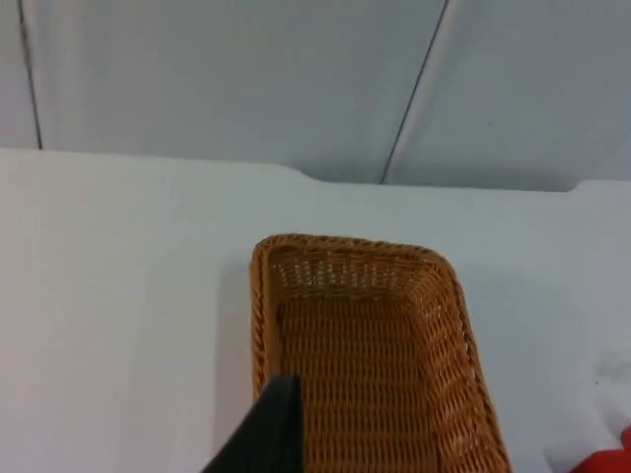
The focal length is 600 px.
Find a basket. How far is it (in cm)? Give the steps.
Location: (271, 296)
Endpoints: (252, 353), (477, 353)
Apparent span = 477 - 252 = 225 px
True span ~ 18.8 cm
Distance = focal length * true span / apparent span = 600 * 18.8 / 225 = 50.1 cm
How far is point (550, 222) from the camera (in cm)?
75.7
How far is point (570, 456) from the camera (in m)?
0.119
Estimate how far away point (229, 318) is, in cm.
55.4
